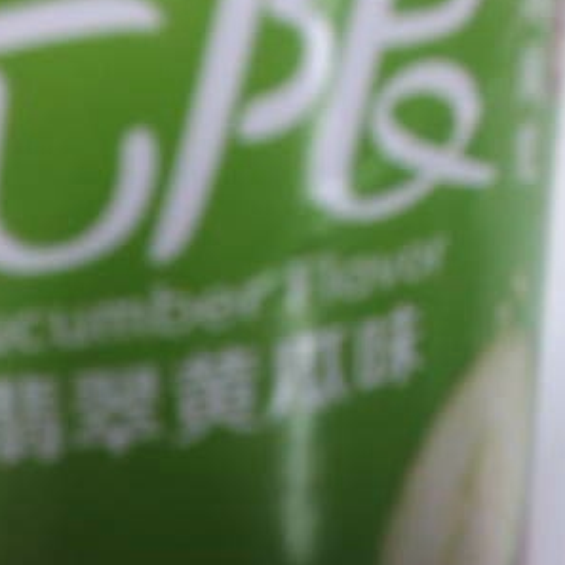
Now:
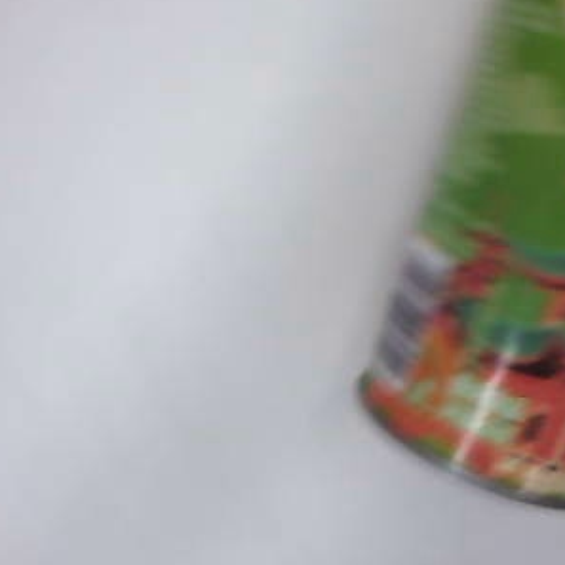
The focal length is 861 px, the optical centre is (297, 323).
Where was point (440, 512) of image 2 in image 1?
out of view
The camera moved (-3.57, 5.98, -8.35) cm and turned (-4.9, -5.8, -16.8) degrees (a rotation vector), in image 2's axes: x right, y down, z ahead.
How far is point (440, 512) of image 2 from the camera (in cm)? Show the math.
In image 1: out of view, so can't triangulate
Estimated depth ≈ 26.1 cm
